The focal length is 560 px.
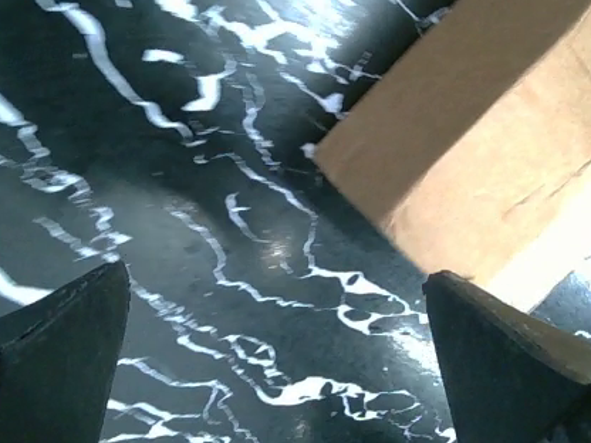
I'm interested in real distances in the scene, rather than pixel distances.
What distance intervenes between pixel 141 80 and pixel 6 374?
0.139m

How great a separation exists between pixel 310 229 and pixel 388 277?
1.90 inches

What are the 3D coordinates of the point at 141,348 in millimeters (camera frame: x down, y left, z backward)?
(56, 68, -243)

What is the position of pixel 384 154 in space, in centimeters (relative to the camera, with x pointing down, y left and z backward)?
(-2.2, -2.9, -18.1)

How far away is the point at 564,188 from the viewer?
174mm

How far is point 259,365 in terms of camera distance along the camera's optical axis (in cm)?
26.2

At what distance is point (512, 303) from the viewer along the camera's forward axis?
188 millimetres

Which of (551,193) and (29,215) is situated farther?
(29,215)

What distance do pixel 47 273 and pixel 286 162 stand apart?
0.345ft

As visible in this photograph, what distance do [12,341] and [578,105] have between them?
0.522 ft

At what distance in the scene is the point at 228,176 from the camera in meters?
0.222

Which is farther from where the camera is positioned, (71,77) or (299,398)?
(299,398)

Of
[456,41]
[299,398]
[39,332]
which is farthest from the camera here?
[299,398]

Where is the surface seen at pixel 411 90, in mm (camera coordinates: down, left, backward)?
(-46, -41, -194)

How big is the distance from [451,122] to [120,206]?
12.8 centimetres

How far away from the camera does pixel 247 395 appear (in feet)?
0.876

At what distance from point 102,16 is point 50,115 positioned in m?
0.040

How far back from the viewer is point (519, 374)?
0.095 metres

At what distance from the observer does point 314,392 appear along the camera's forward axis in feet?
0.909

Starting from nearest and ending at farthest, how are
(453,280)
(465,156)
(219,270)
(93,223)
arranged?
(453,280) → (465,156) → (93,223) → (219,270)

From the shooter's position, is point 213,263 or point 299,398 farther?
point 299,398

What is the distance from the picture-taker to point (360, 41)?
214 mm

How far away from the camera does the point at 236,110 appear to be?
0.212 m
